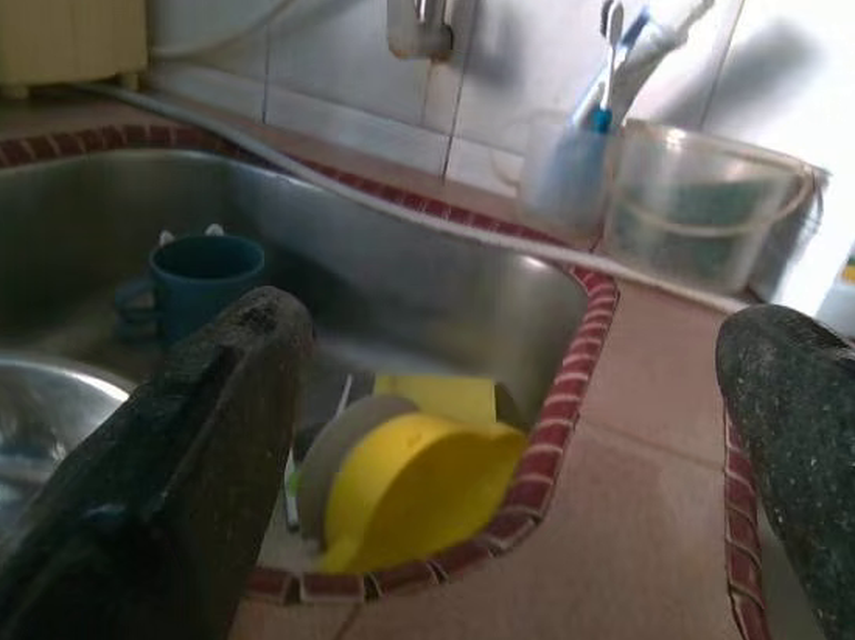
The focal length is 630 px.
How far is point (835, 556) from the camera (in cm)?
7.2
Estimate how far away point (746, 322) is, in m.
0.10
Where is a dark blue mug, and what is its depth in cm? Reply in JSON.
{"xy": [177, 281], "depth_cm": 44.2}
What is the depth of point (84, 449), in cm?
6.2
